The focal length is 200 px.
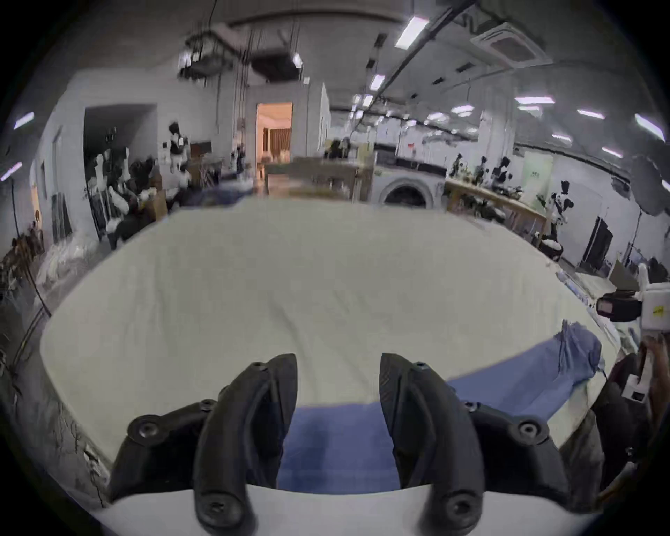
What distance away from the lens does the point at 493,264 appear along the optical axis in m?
0.52

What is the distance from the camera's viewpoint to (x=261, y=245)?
490 millimetres

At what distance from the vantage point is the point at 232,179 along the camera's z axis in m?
3.20

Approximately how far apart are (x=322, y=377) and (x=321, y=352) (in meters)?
0.04

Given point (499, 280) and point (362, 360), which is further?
point (499, 280)

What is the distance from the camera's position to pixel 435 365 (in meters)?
0.24

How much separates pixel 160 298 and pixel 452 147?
870.5cm

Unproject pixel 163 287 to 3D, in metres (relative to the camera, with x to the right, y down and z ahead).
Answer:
(-0.358, 0.039, 0.312)

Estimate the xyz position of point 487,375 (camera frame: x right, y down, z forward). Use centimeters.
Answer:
(22.6, 15.9, 21.0)

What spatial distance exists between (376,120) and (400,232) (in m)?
7.82

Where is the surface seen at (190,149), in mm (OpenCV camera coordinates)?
(-3418, -2812, 3307)

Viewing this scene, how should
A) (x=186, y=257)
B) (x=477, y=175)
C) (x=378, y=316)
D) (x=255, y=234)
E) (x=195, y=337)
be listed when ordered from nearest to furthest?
1. (x=195, y=337)
2. (x=378, y=316)
3. (x=186, y=257)
4. (x=255, y=234)
5. (x=477, y=175)

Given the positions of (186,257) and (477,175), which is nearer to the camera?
(186,257)

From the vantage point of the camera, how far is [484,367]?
0.732 ft

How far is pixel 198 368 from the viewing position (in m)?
0.20

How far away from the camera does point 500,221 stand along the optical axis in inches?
129.49

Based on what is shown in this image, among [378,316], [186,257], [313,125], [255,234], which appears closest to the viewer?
[378,316]

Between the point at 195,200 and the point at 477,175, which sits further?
the point at 477,175

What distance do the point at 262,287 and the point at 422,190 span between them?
142.7cm

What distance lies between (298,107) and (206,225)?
6.09 metres

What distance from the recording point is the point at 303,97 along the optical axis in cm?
437.0

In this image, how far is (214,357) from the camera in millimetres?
219

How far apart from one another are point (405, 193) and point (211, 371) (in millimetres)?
1543
